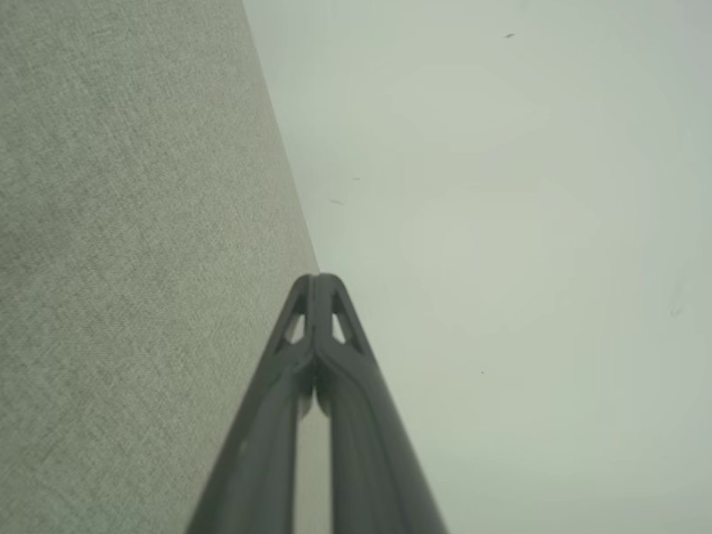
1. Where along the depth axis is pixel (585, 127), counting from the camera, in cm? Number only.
52.9
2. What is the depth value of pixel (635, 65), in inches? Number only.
19.1
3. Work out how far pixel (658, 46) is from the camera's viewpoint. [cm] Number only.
47.1
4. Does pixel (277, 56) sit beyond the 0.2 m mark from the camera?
Yes.
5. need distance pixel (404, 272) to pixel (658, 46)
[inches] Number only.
16.0
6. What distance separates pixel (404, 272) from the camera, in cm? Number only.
68.6
